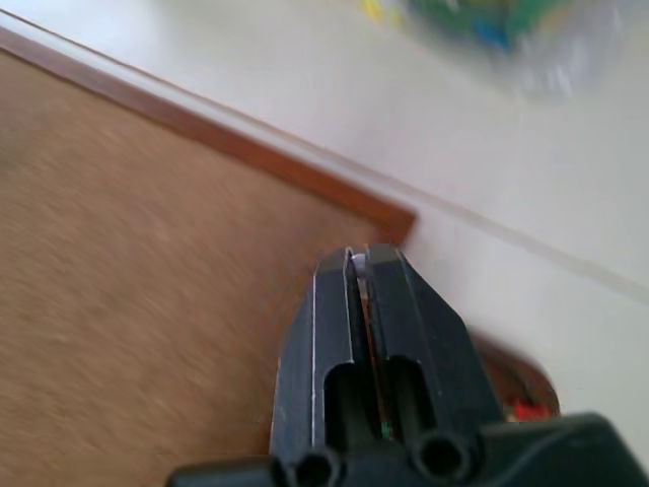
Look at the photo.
I'm trying to tell which is farther from the camera, the point at 509,471 or the point at 463,107.
=> The point at 463,107.
I'd like to know which is nearer the camera: the point at 484,322 or the point at 309,43.
=> The point at 484,322.
how far between the point at 463,107 and the point at 52,28
Measure in meters.
=> 0.300 m.
